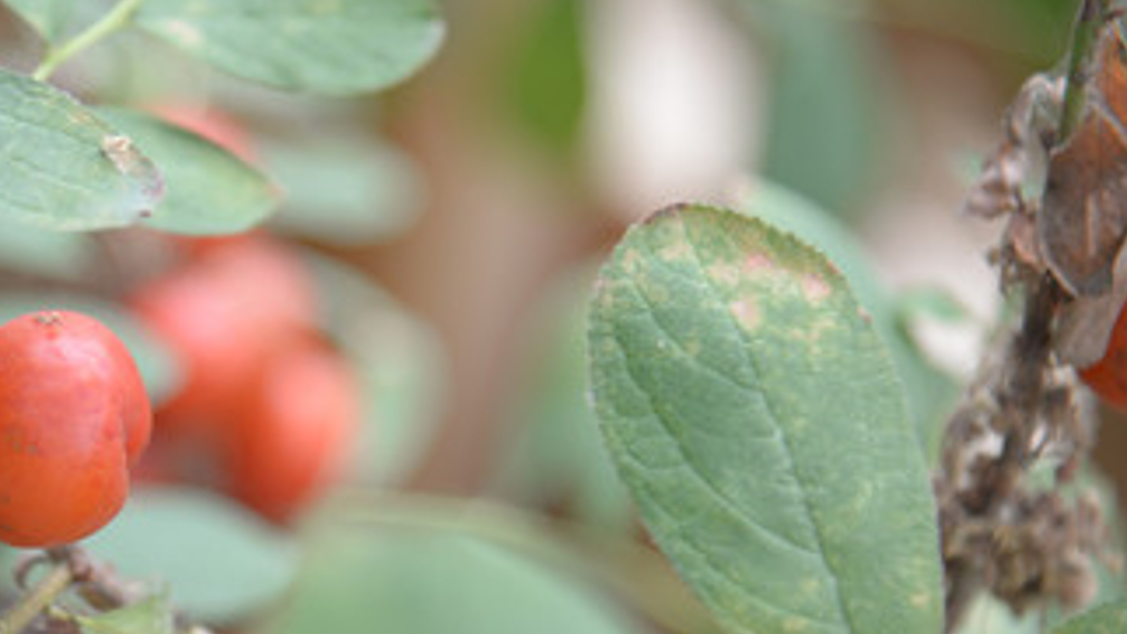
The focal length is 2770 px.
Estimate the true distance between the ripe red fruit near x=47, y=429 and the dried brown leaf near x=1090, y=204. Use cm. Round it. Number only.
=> 5
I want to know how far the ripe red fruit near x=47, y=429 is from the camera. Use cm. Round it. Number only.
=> 14
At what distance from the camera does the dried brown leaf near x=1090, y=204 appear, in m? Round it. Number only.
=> 0.14
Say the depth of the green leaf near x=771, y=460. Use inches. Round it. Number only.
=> 5
